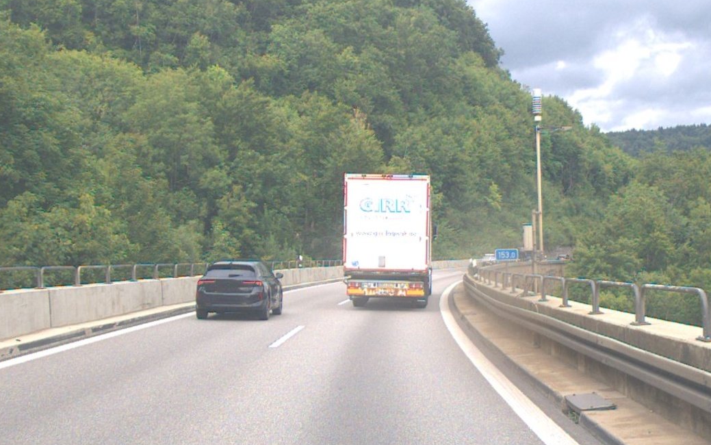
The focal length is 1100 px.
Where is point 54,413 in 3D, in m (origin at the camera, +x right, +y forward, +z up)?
(-2.92, 10.72, -1.77)

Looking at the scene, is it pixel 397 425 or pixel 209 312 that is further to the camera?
pixel 209 312

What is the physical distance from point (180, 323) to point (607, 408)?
51.5 feet

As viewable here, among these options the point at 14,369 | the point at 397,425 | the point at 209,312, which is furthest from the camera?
the point at 209,312

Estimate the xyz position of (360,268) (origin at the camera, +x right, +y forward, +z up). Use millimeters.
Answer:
(138, 32266, -1266)

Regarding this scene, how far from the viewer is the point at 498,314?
25392 mm

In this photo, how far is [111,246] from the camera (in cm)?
3032

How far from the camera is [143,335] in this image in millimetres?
21292

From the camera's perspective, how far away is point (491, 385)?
44.7 ft

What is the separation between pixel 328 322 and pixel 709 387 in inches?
704

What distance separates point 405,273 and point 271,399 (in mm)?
20398

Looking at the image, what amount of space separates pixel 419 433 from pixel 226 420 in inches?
77.0

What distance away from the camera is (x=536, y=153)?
20.4 meters

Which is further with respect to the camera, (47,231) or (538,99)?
(47,231)

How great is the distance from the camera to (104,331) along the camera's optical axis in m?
21.9

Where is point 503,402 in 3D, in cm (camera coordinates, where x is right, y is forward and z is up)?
(162, 1196, -188)

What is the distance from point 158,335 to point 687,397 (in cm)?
1392

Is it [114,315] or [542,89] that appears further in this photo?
[114,315]

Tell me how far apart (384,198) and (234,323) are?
8349mm

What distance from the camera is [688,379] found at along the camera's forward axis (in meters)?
8.89

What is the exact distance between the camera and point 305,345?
19.4m

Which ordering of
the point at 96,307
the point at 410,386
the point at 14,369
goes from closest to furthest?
1. the point at 410,386
2. the point at 14,369
3. the point at 96,307

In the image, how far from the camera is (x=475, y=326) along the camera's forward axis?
2447 centimetres
